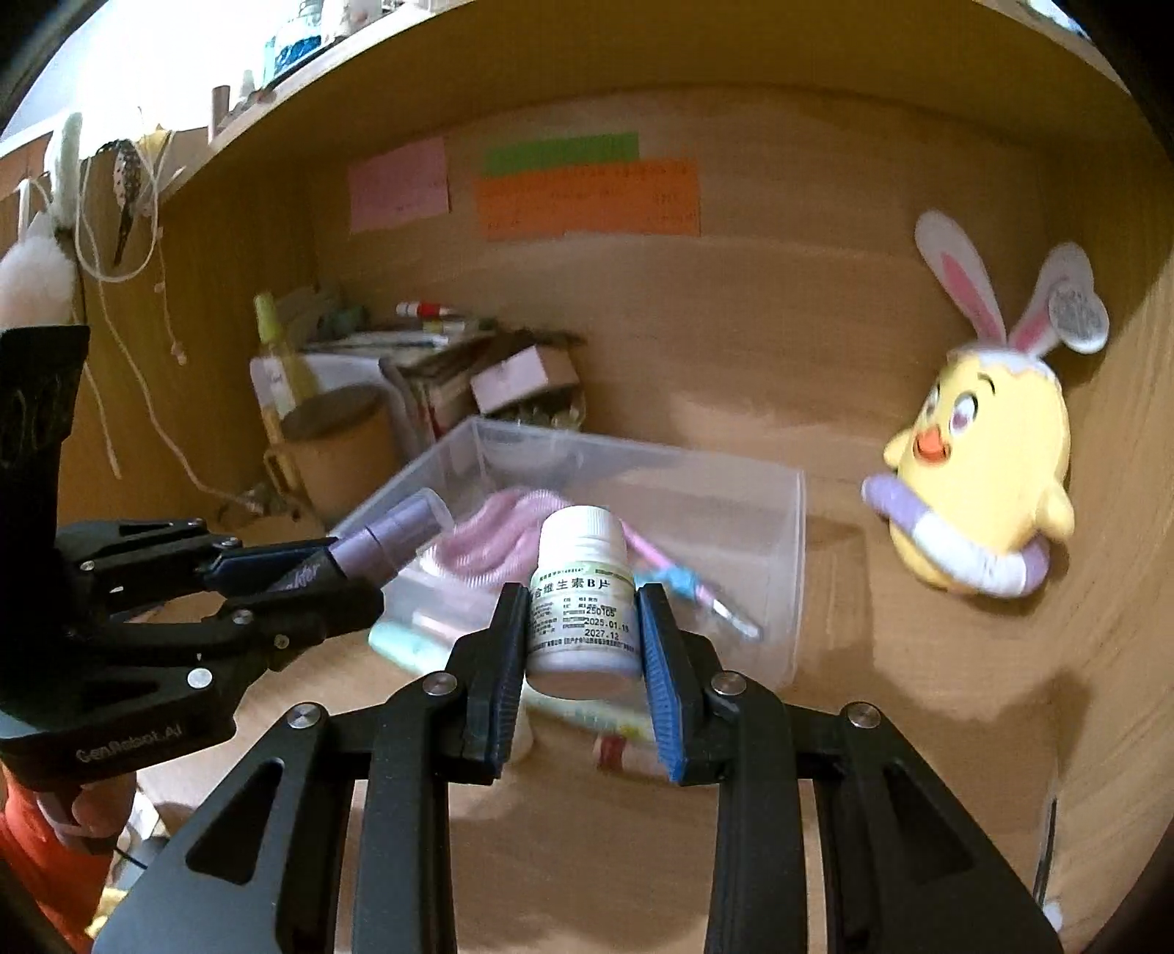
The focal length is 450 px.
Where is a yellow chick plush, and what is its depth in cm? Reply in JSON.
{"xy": [968, 505], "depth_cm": 20.2}
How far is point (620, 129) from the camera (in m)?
0.29
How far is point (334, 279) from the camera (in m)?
0.47
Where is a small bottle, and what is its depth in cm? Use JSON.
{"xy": [585, 630], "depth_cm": 10.3}
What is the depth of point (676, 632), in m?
0.10
